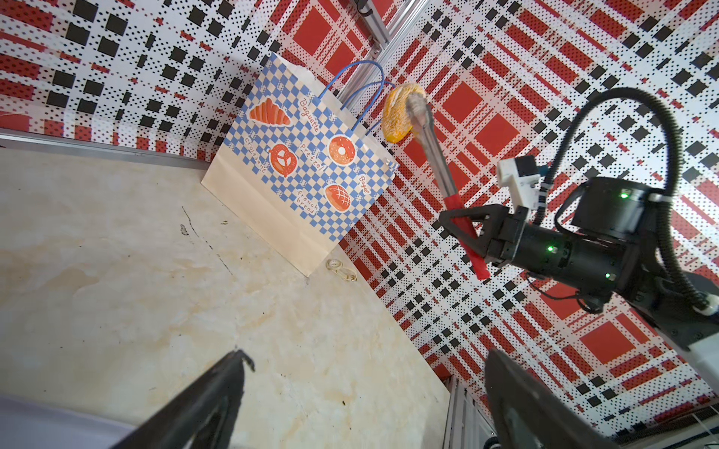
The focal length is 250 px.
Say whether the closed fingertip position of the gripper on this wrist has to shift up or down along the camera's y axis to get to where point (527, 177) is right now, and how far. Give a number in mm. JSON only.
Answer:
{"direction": "up", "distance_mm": 106}

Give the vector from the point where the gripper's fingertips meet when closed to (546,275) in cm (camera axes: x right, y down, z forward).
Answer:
(22.0, 0.9, 21.0)

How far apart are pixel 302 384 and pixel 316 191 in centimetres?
29.0

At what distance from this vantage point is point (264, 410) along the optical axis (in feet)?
1.038

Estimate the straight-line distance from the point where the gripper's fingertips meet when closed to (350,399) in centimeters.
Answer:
38.8

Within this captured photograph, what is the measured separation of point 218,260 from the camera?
0.413 meters

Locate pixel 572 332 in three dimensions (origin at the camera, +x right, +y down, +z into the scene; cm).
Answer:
(47.1, 23.6, 57.3)

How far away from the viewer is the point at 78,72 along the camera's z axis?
361 millimetres

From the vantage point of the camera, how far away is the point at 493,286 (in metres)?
0.631

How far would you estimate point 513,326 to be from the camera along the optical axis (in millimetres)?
620

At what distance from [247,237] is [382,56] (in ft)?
1.813

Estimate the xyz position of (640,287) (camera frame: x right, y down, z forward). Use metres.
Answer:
(0.287, 0.064, 0.262)

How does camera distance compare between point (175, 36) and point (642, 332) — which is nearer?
point (175, 36)

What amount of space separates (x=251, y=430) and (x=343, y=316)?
0.855ft

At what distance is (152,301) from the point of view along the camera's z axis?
12.22 inches

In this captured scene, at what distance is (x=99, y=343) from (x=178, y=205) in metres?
0.230

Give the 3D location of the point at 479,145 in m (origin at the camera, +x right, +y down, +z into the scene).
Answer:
(0.282, -0.175, 0.620)

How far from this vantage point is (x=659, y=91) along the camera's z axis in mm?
487

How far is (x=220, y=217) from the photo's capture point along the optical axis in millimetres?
478

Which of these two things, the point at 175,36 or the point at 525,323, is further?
the point at 525,323

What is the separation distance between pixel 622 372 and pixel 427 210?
0.528m

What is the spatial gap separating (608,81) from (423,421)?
2.440 feet

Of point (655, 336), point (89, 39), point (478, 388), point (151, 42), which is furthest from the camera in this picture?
point (478, 388)

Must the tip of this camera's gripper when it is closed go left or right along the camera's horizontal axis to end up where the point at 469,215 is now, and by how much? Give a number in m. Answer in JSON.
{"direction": "right", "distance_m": 0.145}

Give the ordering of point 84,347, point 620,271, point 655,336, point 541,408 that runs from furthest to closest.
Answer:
1. point 655,336
2. point 620,271
3. point 84,347
4. point 541,408

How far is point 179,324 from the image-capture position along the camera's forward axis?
12.37 inches

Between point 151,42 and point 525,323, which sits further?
point 525,323
